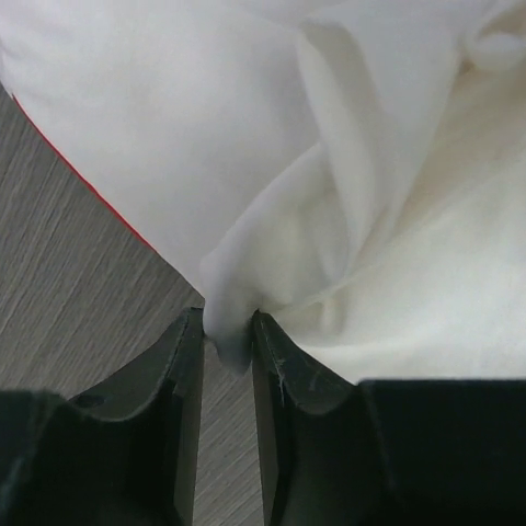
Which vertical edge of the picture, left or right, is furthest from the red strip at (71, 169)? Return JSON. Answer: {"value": "right"}
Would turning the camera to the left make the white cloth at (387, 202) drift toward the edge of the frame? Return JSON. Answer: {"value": "yes"}
